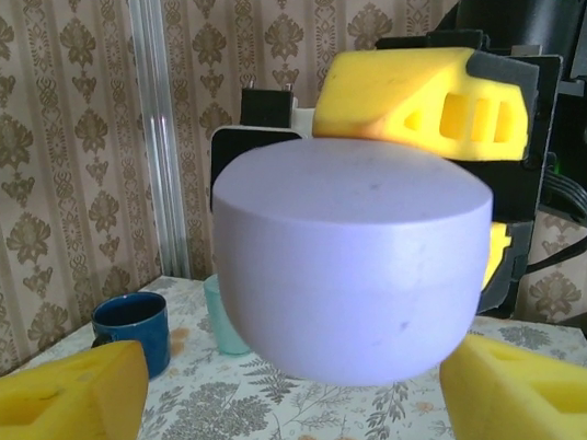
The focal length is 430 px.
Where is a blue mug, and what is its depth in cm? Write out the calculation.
Location: (134, 328)
Edge pixels: (95, 334), (168, 334)
Apparent size = 168 - 95 = 73 px
Real size ≈ 8.4 cm
Distance = focal length * real size / apparent size = 430 * 8.4 / 73 = 49.5 cm
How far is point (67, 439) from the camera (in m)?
0.06
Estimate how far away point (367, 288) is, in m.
0.05
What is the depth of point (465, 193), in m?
0.06
